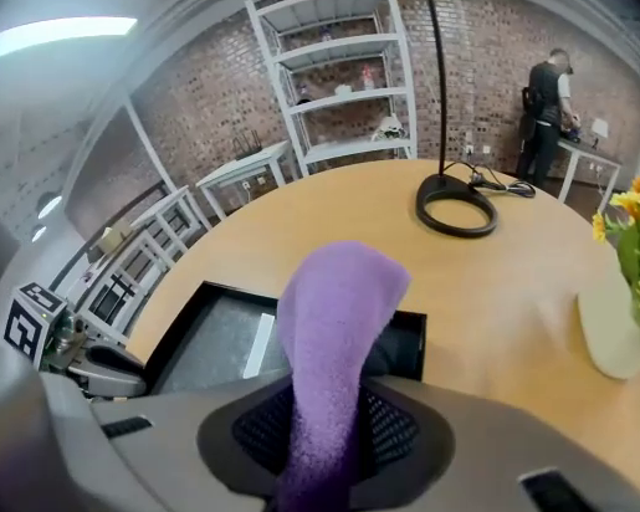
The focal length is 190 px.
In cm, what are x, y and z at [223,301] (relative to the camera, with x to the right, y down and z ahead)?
(-14.1, 6.3, 25.0)

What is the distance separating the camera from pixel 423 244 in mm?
243

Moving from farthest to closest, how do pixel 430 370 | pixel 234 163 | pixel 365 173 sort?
pixel 234 163 → pixel 365 173 → pixel 430 370

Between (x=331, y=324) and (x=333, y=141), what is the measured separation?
2195 mm

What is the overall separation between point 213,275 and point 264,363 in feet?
0.725

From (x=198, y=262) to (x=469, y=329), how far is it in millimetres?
483

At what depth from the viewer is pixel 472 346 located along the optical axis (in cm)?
13.1

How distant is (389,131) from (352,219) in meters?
1.477

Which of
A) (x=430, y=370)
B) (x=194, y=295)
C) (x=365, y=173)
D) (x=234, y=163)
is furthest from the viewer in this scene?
(x=234, y=163)

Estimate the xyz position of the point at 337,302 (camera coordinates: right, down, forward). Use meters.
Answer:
(0.009, 0.023, 0.091)

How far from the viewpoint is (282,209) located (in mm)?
436

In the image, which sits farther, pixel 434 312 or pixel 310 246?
pixel 310 246

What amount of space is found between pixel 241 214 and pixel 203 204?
274.2cm

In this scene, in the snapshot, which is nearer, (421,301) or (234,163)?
(421,301)

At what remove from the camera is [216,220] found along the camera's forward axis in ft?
8.747

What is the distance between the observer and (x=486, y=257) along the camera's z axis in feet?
0.640

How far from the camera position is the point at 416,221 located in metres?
0.282

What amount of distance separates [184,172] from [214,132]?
2.623ft

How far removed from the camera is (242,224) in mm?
446

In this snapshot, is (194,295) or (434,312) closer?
(434,312)

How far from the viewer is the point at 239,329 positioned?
20.8 cm

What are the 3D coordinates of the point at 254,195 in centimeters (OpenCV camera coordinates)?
(-89.3, -82.8, 245.5)

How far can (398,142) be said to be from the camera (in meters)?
1.335
